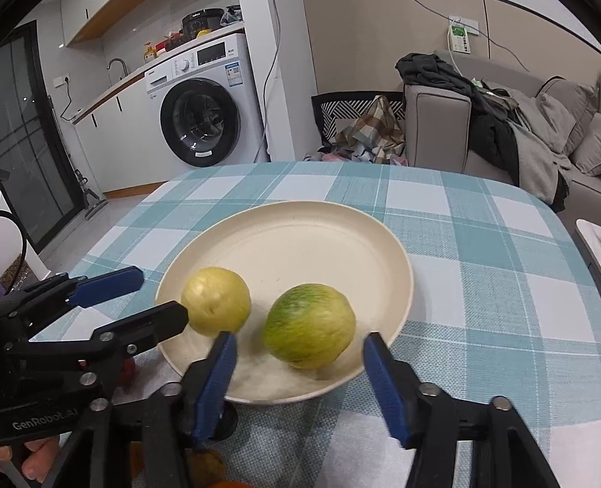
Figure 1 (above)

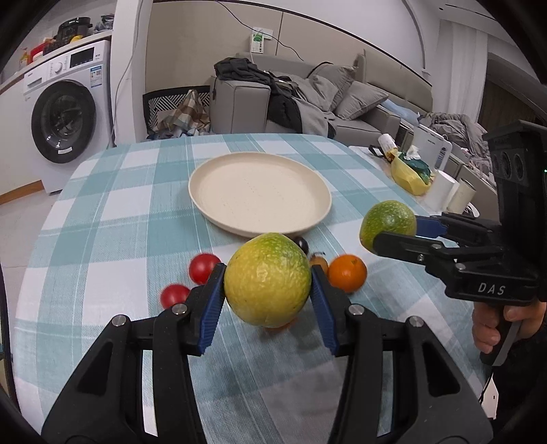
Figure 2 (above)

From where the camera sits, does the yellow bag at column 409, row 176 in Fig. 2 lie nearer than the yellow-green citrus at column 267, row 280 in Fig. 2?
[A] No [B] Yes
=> [A]
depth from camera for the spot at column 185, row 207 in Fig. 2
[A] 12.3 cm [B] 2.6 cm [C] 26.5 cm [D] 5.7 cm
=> [C]
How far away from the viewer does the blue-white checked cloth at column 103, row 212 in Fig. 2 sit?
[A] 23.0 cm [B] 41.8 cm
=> [A]
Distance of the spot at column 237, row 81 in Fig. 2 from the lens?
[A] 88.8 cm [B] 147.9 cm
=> [A]
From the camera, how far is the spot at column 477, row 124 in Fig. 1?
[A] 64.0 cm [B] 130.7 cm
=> [A]
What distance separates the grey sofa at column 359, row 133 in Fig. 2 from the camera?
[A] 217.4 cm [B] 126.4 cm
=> [B]
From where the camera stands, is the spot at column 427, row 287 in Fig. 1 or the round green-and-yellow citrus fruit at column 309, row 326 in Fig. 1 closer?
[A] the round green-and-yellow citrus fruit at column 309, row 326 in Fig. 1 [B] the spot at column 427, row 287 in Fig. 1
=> [A]
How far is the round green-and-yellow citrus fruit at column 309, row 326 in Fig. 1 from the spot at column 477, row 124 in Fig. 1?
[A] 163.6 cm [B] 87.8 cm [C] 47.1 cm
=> [B]
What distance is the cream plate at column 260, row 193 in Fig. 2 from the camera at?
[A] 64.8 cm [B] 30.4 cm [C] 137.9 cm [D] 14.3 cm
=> [B]
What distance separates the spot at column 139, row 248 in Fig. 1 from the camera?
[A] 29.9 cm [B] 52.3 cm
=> [A]
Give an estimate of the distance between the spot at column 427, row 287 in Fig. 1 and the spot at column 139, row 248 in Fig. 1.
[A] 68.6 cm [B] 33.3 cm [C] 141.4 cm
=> [B]
